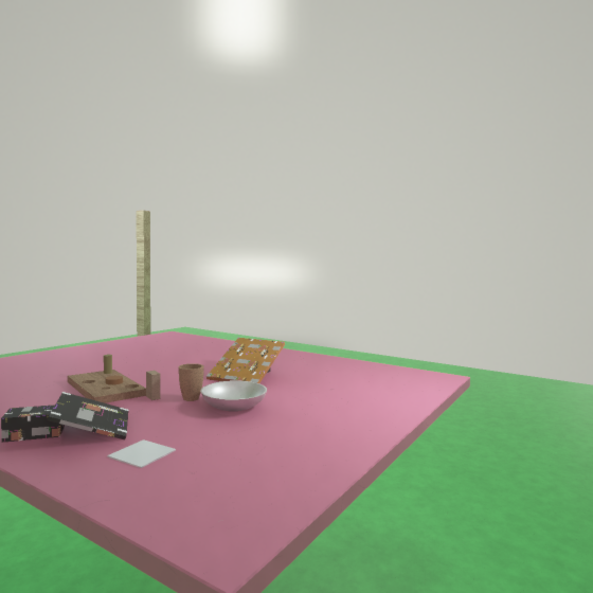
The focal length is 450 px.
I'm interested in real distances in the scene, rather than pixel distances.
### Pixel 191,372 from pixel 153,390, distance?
9.8cm

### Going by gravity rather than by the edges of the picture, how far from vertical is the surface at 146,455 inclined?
90 deg

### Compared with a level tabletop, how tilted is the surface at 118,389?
4 deg

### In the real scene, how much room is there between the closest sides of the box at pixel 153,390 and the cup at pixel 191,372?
4.1cm

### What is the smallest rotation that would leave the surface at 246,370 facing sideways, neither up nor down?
67 deg

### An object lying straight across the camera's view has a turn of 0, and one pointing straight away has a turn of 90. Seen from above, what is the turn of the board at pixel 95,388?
50 deg

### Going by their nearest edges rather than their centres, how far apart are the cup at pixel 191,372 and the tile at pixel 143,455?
21.8cm

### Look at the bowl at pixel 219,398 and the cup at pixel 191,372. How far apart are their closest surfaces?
1.7cm

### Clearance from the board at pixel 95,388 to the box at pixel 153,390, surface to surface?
0.9cm

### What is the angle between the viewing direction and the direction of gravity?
85 deg

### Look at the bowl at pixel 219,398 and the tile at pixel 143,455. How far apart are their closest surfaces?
16.5cm

